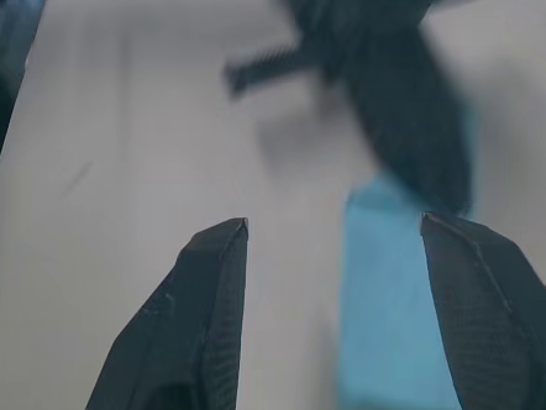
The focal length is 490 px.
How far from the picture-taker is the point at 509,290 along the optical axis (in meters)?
0.066

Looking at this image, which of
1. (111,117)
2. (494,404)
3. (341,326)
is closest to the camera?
(494,404)

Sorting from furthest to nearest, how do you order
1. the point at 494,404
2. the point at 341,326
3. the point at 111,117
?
the point at 111,117 → the point at 341,326 → the point at 494,404

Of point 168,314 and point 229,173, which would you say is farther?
point 229,173

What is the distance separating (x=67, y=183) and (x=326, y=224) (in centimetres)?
11.7

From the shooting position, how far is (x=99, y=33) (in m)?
0.273

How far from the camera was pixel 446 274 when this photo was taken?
85 millimetres

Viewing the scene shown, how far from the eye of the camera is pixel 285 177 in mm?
200

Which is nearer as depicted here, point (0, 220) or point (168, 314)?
point (168, 314)

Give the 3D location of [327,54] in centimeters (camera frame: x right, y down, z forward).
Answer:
(2.1, -5.7, 18.0)

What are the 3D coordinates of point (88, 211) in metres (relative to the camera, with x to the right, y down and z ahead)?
(-0.078, 0.003, 0.207)

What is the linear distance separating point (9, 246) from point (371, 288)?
0.148 metres

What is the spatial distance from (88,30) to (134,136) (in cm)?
9.5

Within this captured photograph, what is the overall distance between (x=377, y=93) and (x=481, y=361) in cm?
12.2

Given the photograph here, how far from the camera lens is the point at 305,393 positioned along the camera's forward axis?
15.3 centimetres

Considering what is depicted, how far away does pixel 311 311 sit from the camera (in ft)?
0.545

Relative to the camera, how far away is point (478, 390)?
7.2cm

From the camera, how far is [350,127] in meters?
0.210

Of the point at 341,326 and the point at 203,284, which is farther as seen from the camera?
the point at 341,326

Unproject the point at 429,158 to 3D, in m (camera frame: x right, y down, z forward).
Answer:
(0.056, -0.017, 0.171)

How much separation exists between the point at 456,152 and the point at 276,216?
0.235ft

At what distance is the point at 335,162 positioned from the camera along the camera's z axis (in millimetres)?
200
